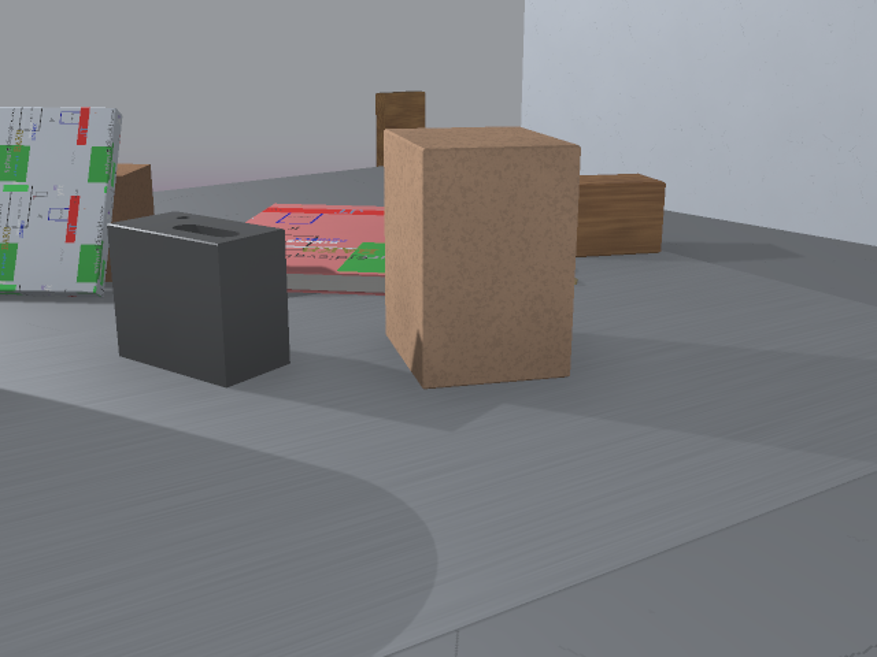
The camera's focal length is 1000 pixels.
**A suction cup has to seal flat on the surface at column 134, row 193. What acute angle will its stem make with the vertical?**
~90 degrees

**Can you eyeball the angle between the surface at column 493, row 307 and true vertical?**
~0 degrees

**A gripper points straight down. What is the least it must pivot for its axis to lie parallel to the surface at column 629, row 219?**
~0 degrees

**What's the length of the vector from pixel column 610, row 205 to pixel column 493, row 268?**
~23cm

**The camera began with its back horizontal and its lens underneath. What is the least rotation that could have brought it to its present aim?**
~73 degrees

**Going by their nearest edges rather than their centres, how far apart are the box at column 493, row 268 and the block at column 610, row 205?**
~14cm

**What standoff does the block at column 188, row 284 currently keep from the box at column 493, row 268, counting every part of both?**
~4cm

